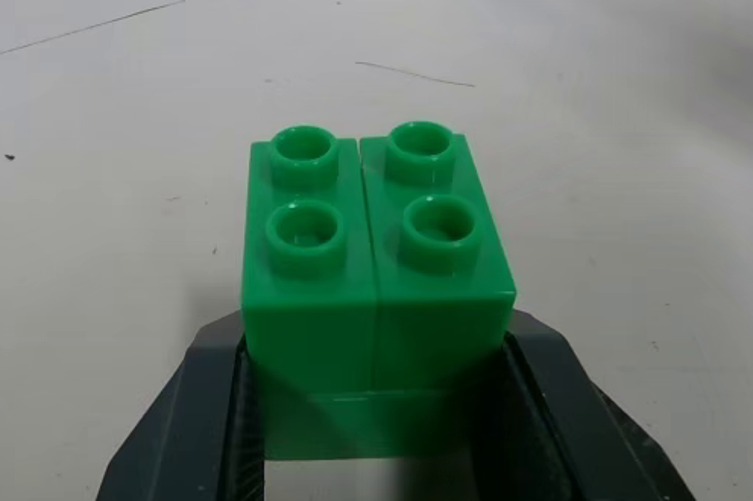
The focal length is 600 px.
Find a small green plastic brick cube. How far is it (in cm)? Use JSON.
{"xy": [447, 290], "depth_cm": 7.1}
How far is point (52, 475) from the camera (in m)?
0.10
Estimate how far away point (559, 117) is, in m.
0.16
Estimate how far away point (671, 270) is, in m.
0.12
